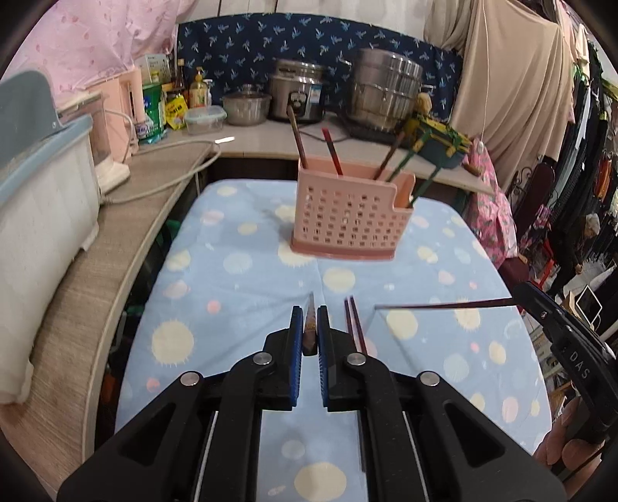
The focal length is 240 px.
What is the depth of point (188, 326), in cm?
27.2
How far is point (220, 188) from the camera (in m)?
0.515
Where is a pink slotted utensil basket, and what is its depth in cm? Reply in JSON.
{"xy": [348, 216], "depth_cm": 34.4}
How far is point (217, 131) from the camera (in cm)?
69.9
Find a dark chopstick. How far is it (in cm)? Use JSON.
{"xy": [335, 159], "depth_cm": 28.8}
